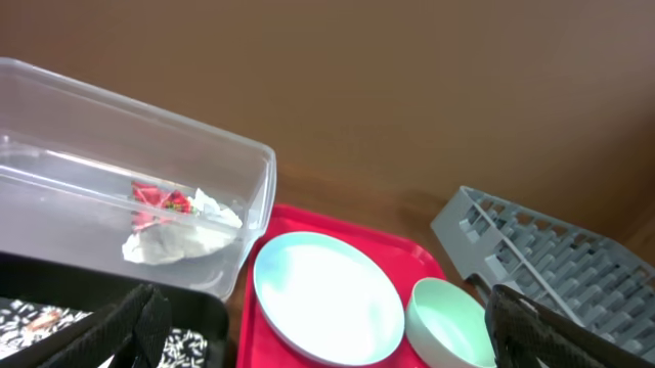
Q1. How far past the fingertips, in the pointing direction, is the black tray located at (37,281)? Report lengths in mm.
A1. About 125 mm

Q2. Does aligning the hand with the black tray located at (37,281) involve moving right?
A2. No

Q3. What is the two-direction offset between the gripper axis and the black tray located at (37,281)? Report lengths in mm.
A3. Left by 226 mm, down by 108 mm

